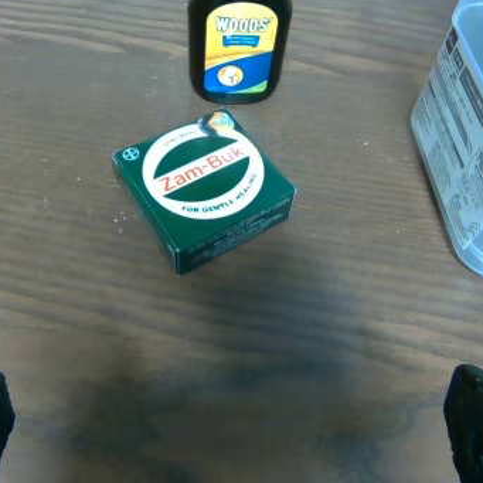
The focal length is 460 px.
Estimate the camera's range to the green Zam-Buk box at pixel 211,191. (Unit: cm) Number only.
20.9

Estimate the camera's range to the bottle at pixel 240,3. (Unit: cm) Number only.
21.9

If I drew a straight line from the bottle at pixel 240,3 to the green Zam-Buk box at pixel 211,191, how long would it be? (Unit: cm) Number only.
9.2

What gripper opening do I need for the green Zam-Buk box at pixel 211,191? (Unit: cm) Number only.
6.3

